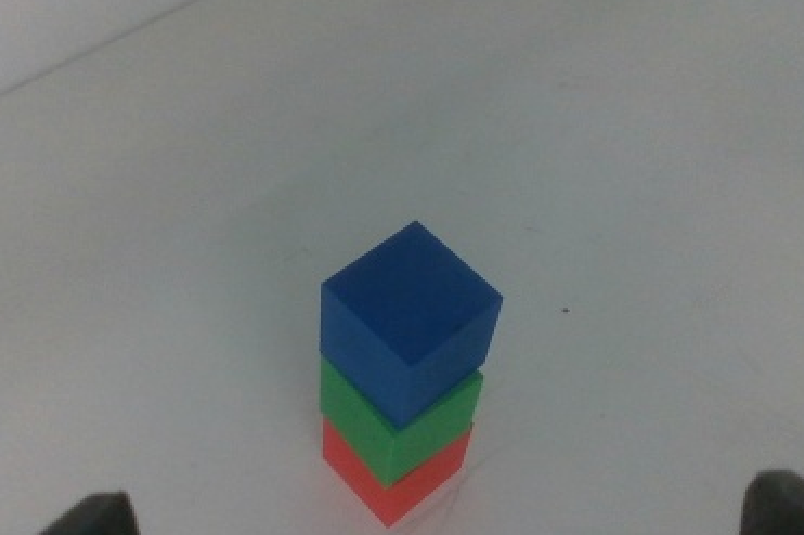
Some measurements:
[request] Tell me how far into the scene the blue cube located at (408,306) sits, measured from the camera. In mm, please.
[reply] 356mm
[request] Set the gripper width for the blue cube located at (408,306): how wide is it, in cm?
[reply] 6.4cm
